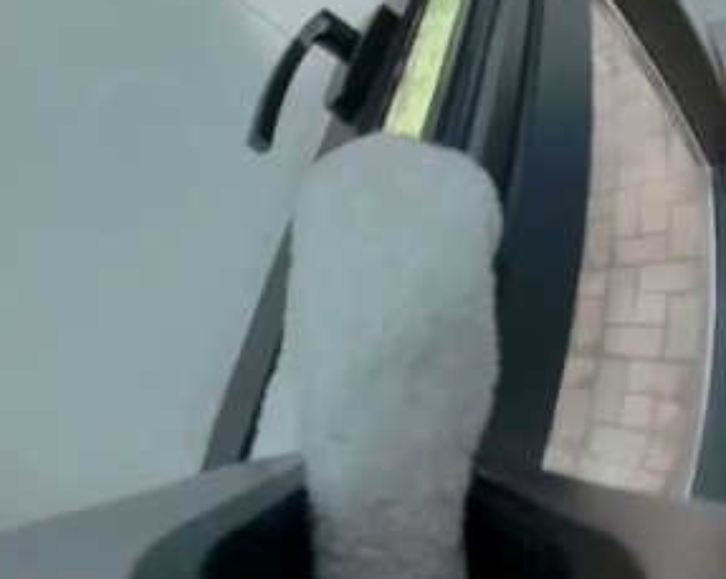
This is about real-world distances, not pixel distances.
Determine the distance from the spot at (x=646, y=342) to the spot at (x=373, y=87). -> 104.5 centimeters.
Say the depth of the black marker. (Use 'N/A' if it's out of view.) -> N/A
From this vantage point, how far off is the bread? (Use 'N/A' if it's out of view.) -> N/A
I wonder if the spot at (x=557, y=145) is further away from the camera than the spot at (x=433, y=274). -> Yes.
